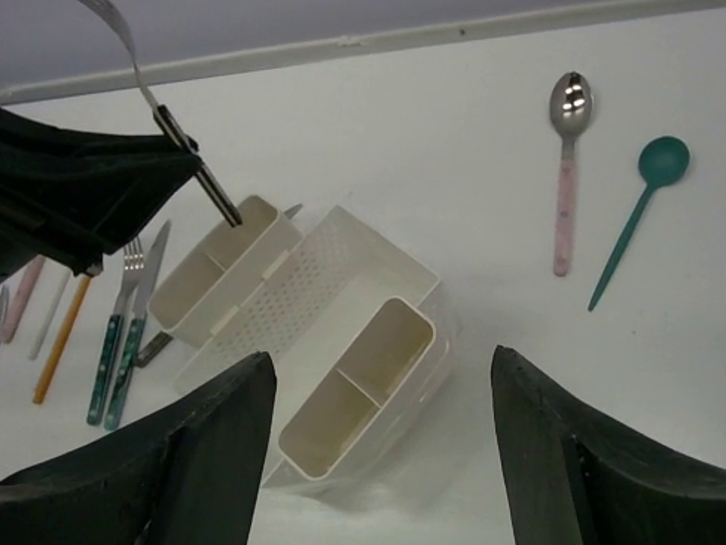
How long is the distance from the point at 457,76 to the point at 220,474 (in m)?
0.599

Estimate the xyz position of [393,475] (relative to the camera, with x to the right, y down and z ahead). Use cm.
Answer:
(2.5, 16.7, 47.9)

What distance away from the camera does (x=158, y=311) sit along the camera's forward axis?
462 mm

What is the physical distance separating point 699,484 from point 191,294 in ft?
1.497

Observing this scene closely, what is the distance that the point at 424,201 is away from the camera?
0.581 metres

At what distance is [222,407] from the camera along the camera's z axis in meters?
0.107

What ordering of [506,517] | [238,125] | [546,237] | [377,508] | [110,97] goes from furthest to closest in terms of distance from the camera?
[110,97] → [238,125] → [546,237] → [377,508] → [506,517]

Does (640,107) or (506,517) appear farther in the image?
(640,107)

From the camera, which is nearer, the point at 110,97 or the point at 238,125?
the point at 238,125

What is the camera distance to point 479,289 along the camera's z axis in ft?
1.714

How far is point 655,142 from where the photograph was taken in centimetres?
50.8

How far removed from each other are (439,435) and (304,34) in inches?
20.60

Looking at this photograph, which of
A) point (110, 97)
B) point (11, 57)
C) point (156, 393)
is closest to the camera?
point (156, 393)

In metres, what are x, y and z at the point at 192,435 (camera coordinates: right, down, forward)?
(-0.026, 0.025, 0.092)

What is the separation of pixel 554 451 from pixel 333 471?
297 millimetres

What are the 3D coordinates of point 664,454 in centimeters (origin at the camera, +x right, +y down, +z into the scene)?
(4.1, 2.5, 7.7)

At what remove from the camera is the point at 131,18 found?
76.1cm

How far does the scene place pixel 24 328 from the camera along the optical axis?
26.90 inches

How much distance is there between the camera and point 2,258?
370 mm

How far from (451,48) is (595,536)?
2.150 feet

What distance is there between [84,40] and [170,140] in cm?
54.0

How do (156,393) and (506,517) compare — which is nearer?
(506,517)

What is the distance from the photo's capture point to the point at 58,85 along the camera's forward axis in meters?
0.874
